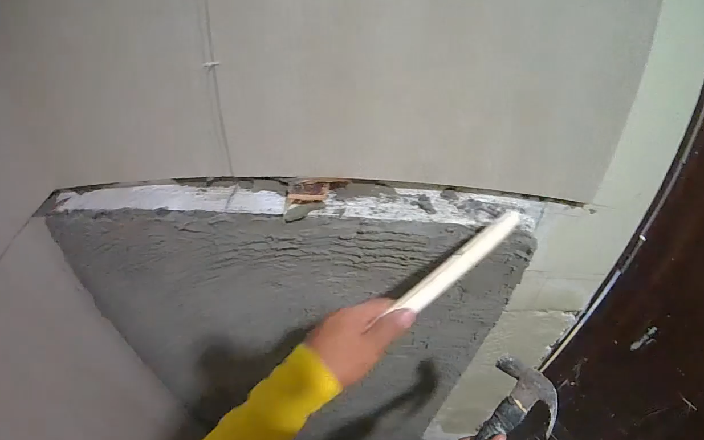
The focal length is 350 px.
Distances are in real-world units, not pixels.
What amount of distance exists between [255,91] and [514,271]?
1.485 feet

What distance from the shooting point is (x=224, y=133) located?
450 millimetres

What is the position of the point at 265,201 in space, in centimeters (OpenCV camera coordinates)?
(-12.4, -2.9, 49.9)

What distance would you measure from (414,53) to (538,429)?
1.226 m

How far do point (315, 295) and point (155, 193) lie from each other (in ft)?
1.058

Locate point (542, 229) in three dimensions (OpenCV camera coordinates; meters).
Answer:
(0.314, 0.008, 0.527)

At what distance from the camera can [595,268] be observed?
57.3 centimetres

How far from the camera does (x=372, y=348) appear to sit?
0.324 metres

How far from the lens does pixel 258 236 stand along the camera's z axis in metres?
0.501

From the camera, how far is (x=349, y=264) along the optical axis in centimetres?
51.8

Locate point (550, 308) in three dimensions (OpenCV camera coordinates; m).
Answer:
(0.432, 0.182, 0.665)

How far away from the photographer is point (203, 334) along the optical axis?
710 mm

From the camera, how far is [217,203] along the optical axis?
1.645 feet

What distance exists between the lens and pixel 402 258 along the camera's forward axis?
1.630 feet

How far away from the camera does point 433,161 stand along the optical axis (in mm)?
457
